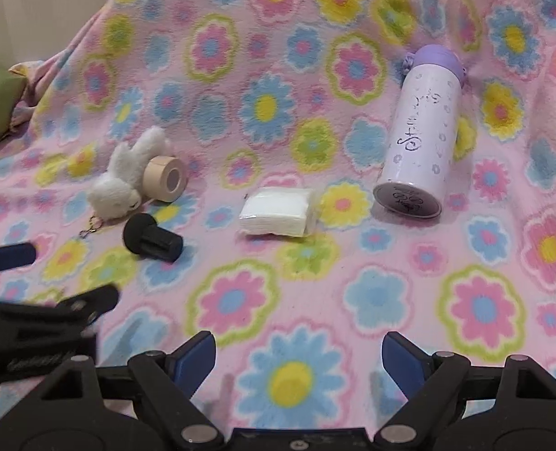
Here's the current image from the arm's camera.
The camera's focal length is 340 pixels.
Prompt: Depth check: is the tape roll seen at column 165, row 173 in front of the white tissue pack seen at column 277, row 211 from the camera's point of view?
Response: no

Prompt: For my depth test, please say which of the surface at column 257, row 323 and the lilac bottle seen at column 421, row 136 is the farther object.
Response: lilac bottle seen at column 421, row 136

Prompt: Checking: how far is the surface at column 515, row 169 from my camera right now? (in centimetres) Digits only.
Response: 26.2

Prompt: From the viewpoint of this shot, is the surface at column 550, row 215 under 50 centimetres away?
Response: yes

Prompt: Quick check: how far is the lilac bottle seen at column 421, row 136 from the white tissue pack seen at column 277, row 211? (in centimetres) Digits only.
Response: 13.8

